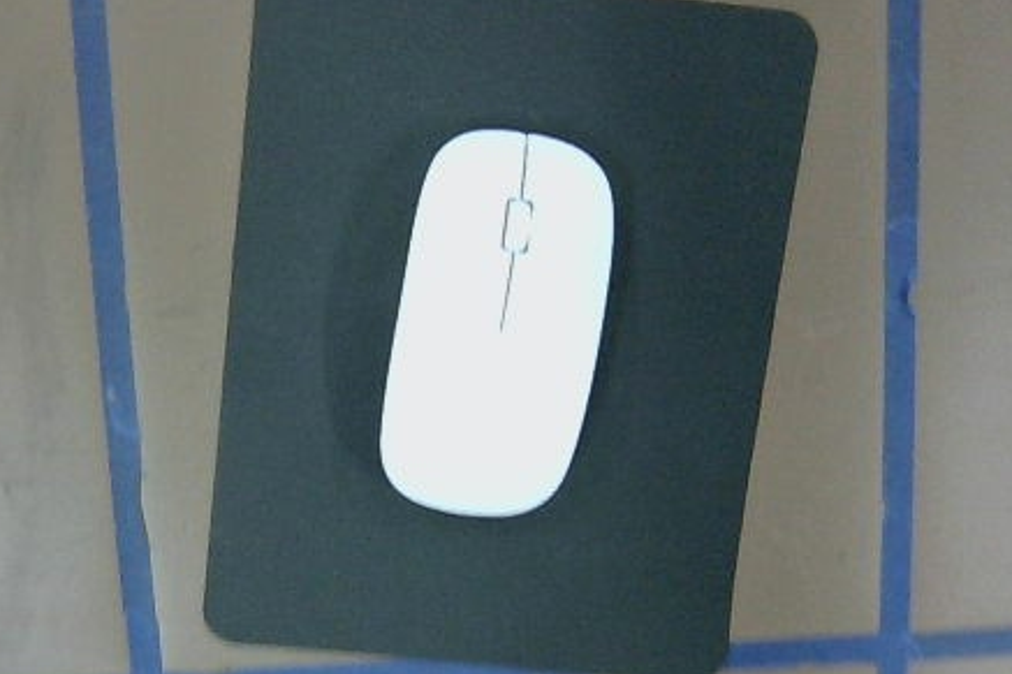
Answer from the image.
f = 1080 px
Q1. What is the length of the mouse at its widest or tallest, whichever is longer, in m? A rough figure will do. Tell me briefly.
A1. Estimated 0.11 metres.

Q2. Not the length, the width: how wide is the mouse, in m? A rough figure will do. Tell me briefly.
A2. About 0.06 metres, judging by the image.

Q3. Guess how far the mouse is from the lens. Measure in m. A rough figure will do. Tell me briefly.
A3. Close to 0.31 metres.

